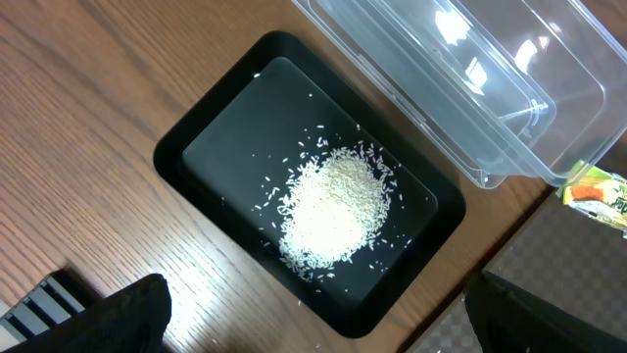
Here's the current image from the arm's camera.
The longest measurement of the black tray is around 0.295 m.
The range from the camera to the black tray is 0.348 m.
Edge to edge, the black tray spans 0.204 m.
